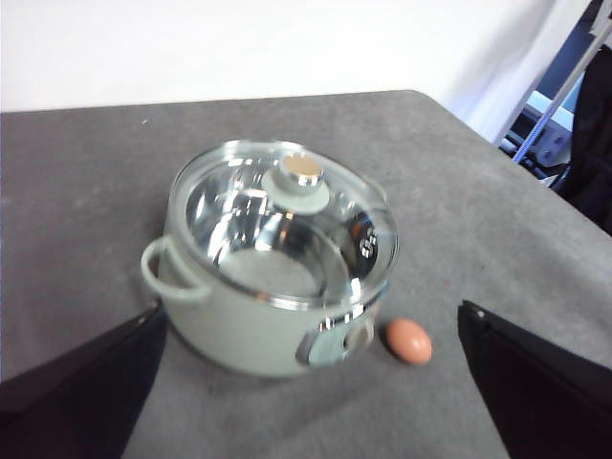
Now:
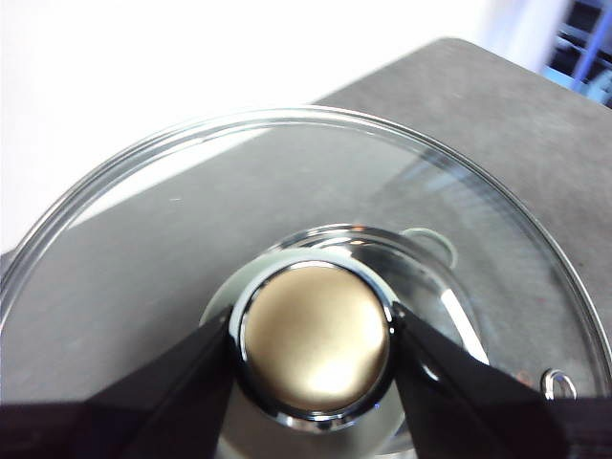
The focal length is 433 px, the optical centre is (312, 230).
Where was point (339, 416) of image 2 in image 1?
moved
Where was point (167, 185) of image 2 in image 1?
[141, 109]
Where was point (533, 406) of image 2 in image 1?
on the gripper
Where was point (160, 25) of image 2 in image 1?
out of view
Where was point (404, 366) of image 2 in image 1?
on the gripper
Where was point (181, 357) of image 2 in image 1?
on the gripper
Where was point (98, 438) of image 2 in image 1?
on the gripper
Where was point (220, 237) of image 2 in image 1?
[179, 159]
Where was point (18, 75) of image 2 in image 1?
out of view
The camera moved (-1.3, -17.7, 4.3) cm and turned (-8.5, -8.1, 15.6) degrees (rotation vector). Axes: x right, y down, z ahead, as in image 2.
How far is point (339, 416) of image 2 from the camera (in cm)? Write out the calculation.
Same point in image 1: it moved, so can't triangulate
Depth by eye ≈ 9.8 cm
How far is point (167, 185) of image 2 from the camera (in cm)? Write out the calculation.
Same point in image 1: (141, 109)
Lens distortion: small
Without the rotation = (141, 109) rotated by (8.5, 8.1, -15.6) degrees = (168, 88)
Parallax in y = 88 − 185 = -97 px
Pixels from centre = 88 − 230 = -142 px
Depth = (focal length × move down − pixels from centre × move ahead) ÷ parallax = (433 × (-17.7) − (-142) × 4.3) ÷ (-97) = (-7664.1 − (-610.6)) ÷ (-97) = -7053.5 ÷ (-97) = 72.7 cm
